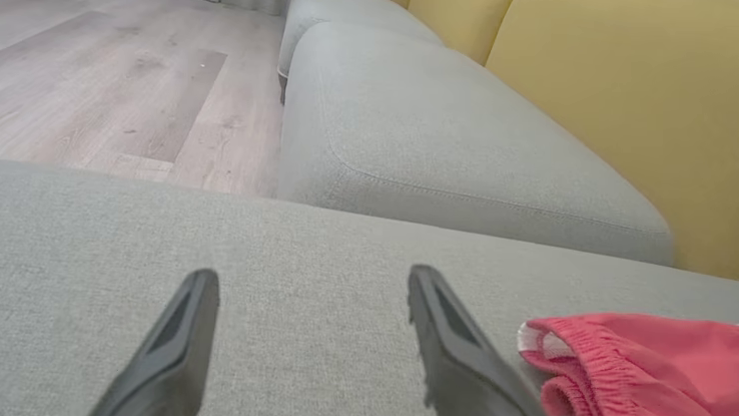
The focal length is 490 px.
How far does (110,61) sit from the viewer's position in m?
1.771

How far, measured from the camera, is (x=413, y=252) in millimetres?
408

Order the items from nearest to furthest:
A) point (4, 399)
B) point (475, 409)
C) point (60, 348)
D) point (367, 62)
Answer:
1. point (475, 409)
2. point (4, 399)
3. point (60, 348)
4. point (367, 62)

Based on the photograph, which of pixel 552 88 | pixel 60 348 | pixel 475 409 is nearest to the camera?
pixel 475 409

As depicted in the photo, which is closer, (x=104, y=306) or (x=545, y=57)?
(x=104, y=306)

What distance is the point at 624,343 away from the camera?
0.270 m

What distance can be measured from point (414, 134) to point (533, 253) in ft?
1.020

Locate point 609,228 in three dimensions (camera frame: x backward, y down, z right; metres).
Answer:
(-0.725, 0.029, 0.334)

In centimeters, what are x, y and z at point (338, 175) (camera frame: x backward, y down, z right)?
(-65.4, -4.2, -4.2)

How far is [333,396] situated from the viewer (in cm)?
24.5

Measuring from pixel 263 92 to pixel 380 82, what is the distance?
111.8 centimetres

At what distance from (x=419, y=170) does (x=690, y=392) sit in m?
0.446

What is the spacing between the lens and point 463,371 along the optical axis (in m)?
0.078

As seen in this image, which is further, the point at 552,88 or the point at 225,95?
the point at 225,95

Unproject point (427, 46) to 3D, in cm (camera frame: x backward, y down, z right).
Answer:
(-148.0, -46.7, 16.2)

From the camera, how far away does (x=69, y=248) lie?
0.294 meters

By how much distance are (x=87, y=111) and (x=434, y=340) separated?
5.038ft

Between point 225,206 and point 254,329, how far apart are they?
0.163m

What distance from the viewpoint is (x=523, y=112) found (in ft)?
3.383

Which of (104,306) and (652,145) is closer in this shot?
(104,306)

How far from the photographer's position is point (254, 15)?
337.2 centimetres

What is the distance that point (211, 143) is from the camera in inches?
54.60

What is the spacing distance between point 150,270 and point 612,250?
64.6cm
